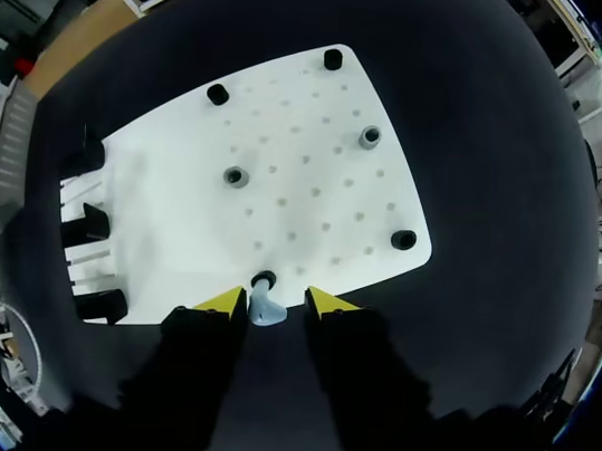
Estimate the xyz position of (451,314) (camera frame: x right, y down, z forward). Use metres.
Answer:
(0.105, 0.064, 0.132)

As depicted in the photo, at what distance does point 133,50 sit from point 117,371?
333 millimetres

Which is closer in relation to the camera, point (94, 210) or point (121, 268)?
point (94, 210)

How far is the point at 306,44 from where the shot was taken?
14.1 centimetres

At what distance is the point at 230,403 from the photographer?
138 millimetres

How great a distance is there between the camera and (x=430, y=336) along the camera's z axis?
13.2 cm

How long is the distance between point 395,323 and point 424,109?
14.5 cm

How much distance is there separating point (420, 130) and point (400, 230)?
70mm

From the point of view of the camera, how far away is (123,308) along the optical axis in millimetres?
130

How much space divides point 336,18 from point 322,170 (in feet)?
0.468

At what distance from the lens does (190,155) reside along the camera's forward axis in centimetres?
13.8

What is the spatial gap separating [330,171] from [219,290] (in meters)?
0.098

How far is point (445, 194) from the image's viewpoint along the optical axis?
13.4 cm

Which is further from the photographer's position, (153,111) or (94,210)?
(153,111)

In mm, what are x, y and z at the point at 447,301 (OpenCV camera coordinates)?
(99, 54, 132)

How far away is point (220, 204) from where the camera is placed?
0.448 ft

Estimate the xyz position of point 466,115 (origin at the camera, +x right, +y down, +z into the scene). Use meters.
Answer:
(0.129, -0.080, 0.134)

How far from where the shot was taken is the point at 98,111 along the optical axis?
5.96 inches

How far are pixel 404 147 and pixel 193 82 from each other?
163 mm

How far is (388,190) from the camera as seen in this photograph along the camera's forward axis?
13.2cm
